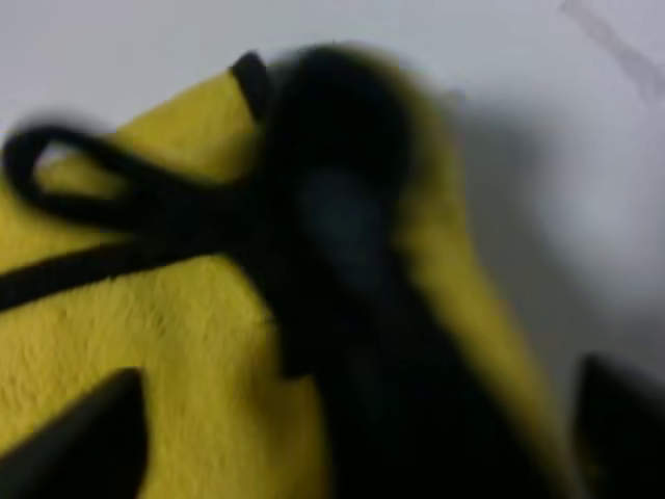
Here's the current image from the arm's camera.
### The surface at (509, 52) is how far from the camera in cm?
19.0

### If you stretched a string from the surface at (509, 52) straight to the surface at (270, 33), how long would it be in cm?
7.3

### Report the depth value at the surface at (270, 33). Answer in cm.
19.7

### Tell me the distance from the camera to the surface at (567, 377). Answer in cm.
17.5

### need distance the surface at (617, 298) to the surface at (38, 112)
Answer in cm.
18.2

